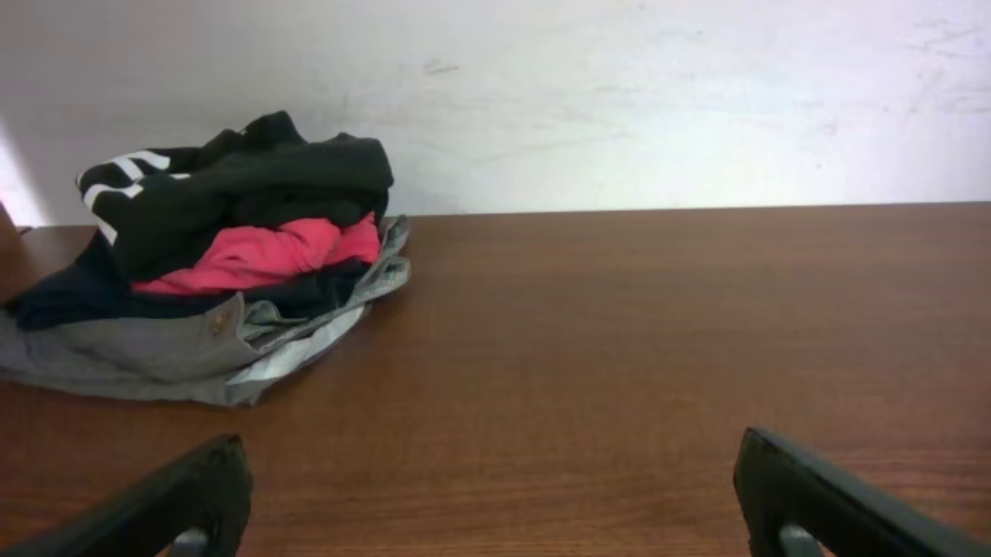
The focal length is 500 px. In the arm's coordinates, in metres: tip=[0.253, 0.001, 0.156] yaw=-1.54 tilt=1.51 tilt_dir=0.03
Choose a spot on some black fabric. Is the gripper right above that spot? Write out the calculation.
Black fabric: pixel (264, 178)
Spot straight below the gripper: below the picture
Gap right in the picture ≈ -0.175 m
Gap up in the picture ≈ 0.294 m
Picture right, in the arm's axes = (cos(yaw), sin(yaw)) = (cos(-1.54), sin(-1.54)) = (0.031, -1.000)
Picture up, in the arm's axes = (-sin(yaw), cos(yaw)) = (1.000, 0.031)
Move = gap right × picture right + gap up × picture up = -0.175 × (0.031, -1.000) + 0.294 × (1.000, 0.031) = (0.289, 0.184) m
New position = tip + move = (0.253, 0.001) + (0.289, 0.184) = (0.542, 0.185) m
Distance to move = √(0.289² + 0.184²) = 0.343 m
Lined up (within 0.02 m)? 0.343 ≥ 0.02, so no
